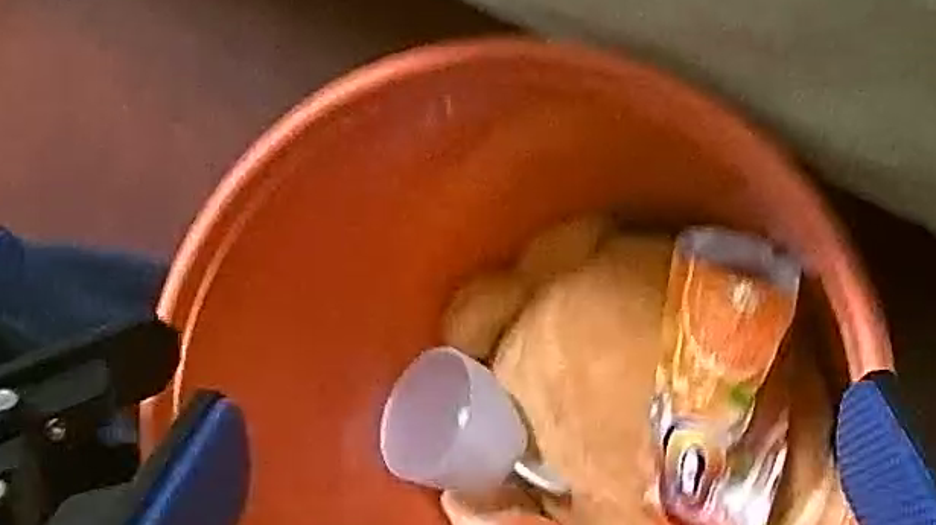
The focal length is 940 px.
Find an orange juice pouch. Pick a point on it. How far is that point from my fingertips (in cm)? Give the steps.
Where the fingertips would meet: pixel (552, 422), depth ≈ 12.9 cm
Orange juice pouch: pixel (717, 452), depth ≈ 31.1 cm
Forward = object depth - fingertip depth = 31.1 - 12.9 = 18.2 cm
Right of the fingertips ≈ 5.9 cm
Down from the fingertips ≈ 6.3 cm
Total distance = sqrt(forward^2 + right^2 + down^2) = sqrt(18.2^2 + 5.9^2 + 6.3^2) = 20.1 cm
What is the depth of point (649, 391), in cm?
37.3
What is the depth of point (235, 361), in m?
0.33
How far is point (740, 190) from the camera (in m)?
0.30
